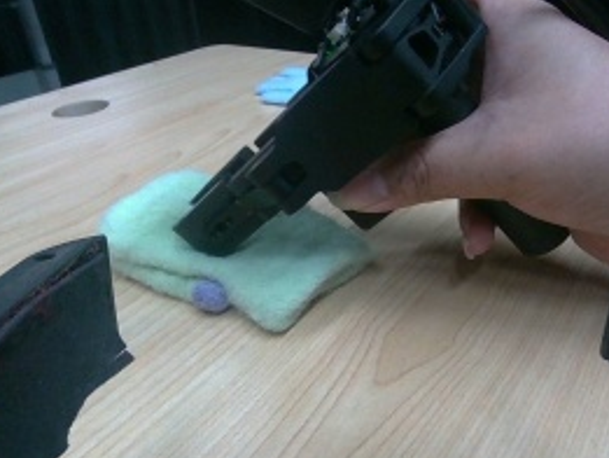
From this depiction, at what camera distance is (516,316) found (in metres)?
0.191

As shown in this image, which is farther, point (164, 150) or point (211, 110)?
point (211, 110)

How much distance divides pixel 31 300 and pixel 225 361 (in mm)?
118

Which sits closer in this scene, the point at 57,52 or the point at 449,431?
the point at 449,431

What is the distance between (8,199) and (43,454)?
0.926 ft

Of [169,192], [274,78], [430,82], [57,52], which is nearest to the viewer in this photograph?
[430,82]

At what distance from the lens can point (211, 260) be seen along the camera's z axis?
0.687ft

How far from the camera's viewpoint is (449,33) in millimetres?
150

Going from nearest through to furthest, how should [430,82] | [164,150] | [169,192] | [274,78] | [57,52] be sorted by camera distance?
1. [430,82]
2. [169,192]
3. [164,150]
4. [274,78]
5. [57,52]

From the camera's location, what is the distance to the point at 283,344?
0.187 meters

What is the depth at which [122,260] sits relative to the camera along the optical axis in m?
0.223

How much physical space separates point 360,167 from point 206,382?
0.295 feet

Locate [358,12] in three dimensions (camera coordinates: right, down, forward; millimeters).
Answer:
(16, -63, 148)

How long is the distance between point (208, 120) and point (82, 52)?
1413mm

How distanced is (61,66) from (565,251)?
169.0 centimetres

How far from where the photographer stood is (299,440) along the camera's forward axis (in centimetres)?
15.2

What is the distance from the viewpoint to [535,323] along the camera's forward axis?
0.615ft

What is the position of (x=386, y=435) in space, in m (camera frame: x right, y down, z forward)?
(0.025, 0.063, 0.151)

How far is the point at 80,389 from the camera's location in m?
0.083

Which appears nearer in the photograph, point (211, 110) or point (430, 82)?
point (430, 82)

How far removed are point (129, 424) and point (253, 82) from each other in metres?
0.397

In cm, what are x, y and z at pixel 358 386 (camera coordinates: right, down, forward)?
(1.8, 5.3, 16.8)

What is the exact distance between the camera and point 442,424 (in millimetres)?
153
